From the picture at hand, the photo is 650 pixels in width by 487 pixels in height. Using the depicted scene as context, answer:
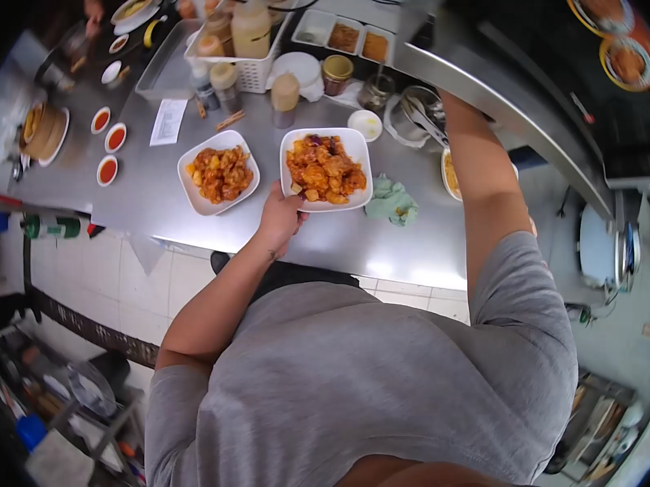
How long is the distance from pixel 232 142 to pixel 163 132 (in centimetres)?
19.6

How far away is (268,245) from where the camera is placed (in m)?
0.332

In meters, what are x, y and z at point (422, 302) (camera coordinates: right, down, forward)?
(0.650, 0.393, 1.541)

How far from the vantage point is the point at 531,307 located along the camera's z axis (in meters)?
0.151

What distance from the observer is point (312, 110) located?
0.526m

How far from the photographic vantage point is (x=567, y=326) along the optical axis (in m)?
0.125

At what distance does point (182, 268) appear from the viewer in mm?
1244

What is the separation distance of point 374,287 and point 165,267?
4.031 feet

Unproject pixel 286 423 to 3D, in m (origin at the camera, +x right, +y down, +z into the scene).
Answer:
(-0.030, 0.131, 0.145)

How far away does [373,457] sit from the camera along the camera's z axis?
111 mm

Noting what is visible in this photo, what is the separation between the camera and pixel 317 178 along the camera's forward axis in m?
0.370

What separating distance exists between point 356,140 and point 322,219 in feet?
1.166

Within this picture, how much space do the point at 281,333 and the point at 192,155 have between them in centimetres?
41.0

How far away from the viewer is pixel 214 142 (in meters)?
0.437

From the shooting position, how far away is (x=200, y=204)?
1.393 feet

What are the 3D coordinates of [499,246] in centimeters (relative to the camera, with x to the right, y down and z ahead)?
(17.9, 0.2, 21.1)
